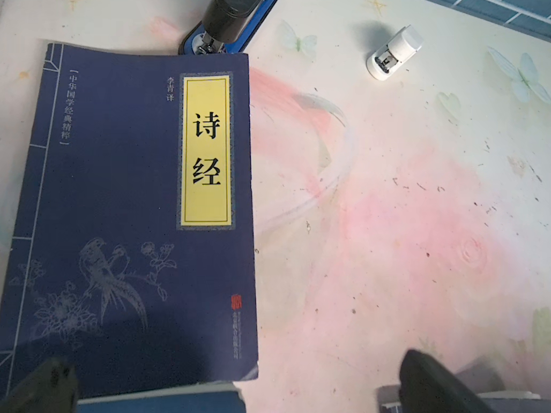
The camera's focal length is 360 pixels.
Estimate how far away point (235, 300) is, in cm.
20.1
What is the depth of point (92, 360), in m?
0.175
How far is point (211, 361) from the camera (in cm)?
19.0
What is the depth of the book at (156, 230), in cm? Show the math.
Physical size ≈ 12.6 cm
Endpoints: (15, 223), (253, 236)
Size in the image = √((253 − 15)² + (236 − 223)²) = 238 px
Depth = focal length × physical size / size in the image = 360 × 12.6 / 238 = 19.1 cm
